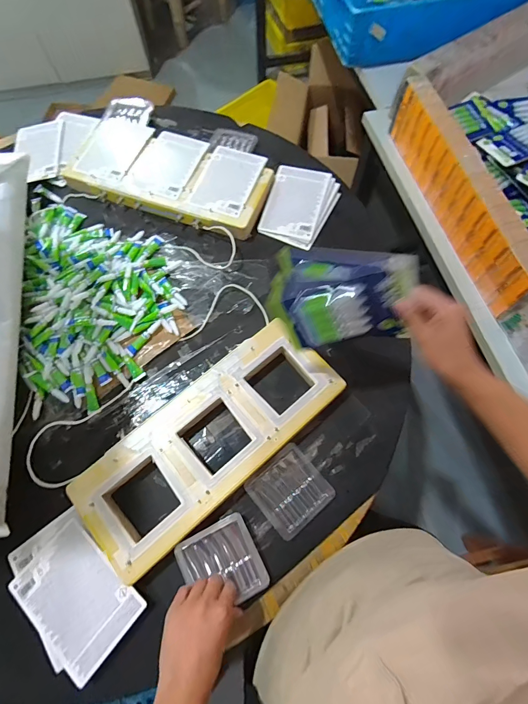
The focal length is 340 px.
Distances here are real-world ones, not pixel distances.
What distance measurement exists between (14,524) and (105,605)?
0.557 feet

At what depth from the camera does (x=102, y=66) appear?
76.56 inches

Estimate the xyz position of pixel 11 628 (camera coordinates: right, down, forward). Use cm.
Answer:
(-34.0, 37.3, 46.2)

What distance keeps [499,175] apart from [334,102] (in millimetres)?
966

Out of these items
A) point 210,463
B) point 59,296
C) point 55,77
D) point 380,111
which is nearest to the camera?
point 210,463

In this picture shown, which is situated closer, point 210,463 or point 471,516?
point 210,463

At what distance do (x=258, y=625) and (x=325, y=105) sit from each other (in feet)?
5.729

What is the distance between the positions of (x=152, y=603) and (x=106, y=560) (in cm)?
8.7

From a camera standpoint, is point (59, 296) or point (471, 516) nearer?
point (59, 296)

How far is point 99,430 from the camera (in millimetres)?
568

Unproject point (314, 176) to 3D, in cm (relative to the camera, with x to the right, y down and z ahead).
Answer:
(10.9, -37.8, 73.8)

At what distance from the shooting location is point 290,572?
1.666ft

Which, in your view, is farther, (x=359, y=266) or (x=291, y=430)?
(x=291, y=430)

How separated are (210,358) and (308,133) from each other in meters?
1.306

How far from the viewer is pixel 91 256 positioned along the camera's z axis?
0.653m

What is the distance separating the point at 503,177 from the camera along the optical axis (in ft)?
2.432

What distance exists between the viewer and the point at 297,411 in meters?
0.546

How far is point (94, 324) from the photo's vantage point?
0.599 meters

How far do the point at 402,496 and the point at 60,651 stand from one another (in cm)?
107.4

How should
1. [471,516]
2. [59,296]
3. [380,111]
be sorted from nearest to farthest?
[59,296] → [380,111] → [471,516]

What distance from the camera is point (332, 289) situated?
1.368ft

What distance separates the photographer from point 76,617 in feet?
1.519

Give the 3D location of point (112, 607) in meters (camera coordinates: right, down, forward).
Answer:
(-0.206, 0.346, 0.465)
